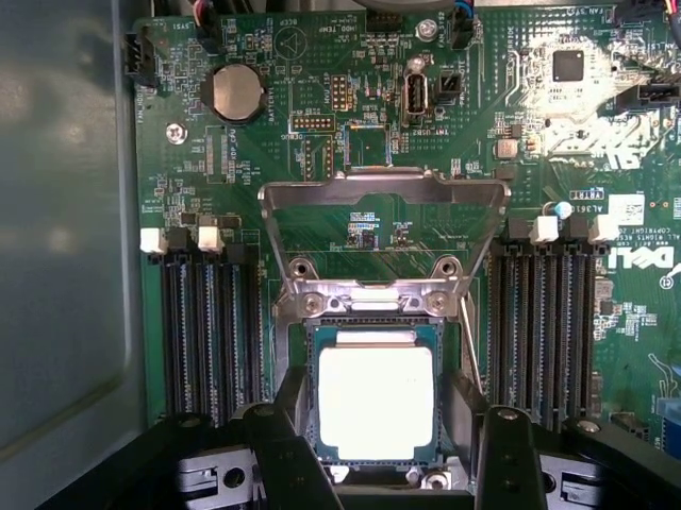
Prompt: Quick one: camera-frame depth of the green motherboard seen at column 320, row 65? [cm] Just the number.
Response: 15.5

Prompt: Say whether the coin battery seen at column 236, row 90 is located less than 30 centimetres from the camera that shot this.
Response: Yes.

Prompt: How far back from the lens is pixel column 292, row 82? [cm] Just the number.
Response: 15.5

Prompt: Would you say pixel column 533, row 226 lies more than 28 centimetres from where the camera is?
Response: No.

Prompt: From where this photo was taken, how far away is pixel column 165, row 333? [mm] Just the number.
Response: 159

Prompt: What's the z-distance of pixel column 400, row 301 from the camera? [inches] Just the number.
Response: 6.0

